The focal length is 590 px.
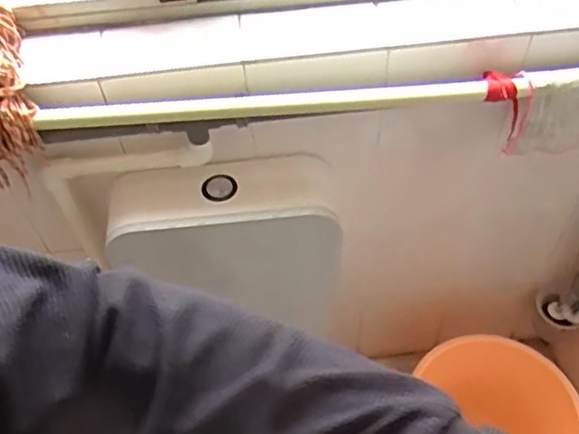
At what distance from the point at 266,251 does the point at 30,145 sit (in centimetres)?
38.2

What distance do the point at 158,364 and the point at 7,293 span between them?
0.07 m

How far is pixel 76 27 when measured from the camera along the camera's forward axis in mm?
888

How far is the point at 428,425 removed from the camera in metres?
0.23

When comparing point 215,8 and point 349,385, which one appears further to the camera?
point 215,8

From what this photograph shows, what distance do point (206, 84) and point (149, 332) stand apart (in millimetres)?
639

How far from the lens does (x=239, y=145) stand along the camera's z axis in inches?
36.75

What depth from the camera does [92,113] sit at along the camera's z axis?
0.81 meters

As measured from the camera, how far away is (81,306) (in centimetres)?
26.1

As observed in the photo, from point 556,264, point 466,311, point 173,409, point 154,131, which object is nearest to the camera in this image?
point 173,409

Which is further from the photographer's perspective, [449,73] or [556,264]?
[556,264]

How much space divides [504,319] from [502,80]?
81.3cm

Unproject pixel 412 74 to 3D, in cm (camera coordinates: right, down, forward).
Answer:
(18.5, -21.4, 89.0)

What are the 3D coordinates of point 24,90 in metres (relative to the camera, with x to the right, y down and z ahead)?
(-0.369, -0.176, 0.821)

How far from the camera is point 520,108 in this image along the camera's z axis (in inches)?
33.34

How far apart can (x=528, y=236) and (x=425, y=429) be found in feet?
3.61

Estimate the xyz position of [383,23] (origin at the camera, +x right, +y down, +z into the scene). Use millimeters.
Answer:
(143, -296, 908)

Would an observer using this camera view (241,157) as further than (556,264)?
No

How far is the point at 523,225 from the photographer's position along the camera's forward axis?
47.61 inches

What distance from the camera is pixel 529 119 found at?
85.2 cm

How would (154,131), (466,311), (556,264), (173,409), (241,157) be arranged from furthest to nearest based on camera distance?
(466,311), (556,264), (241,157), (154,131), (173,409)

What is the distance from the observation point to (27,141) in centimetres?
82.2

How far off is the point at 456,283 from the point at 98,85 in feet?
3.01
